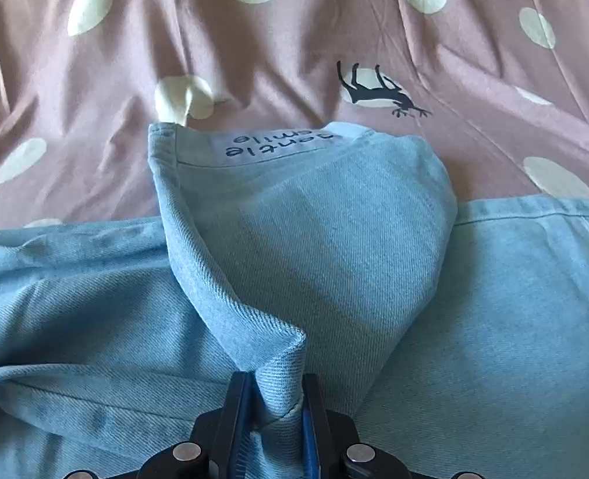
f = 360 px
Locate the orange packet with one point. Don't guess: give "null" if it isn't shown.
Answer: null
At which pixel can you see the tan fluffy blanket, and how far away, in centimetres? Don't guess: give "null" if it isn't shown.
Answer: null
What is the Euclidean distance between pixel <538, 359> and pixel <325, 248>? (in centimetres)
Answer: 10.8 centimetres.
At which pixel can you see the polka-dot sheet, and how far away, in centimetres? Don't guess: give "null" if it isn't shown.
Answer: <258, 41>, 31.8 centimetres
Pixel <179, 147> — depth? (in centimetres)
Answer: 21.1 centimetres.
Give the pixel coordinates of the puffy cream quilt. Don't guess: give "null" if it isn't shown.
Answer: null
